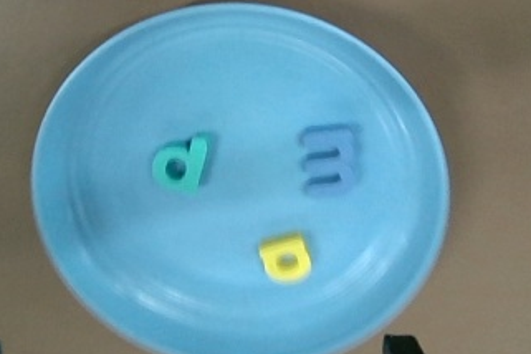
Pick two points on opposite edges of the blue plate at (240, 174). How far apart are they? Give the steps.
Physical size ≈ 19.6 cm
Edge pixels: (33, 186), (447, 186)
Size in pixels = 447 − 33 = 414 px
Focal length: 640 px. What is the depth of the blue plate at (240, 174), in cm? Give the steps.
Depth = focal length × physical size / size in pixels = 640 × 19.6 / 414 = 30.3 cm
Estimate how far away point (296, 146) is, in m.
0.315
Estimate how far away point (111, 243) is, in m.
0.336
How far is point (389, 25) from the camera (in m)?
0.295
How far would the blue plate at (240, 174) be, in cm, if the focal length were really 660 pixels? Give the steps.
Depth = focal length × physical size / size in pixels = 660 × 19.6 / 414 = 31.2 cm
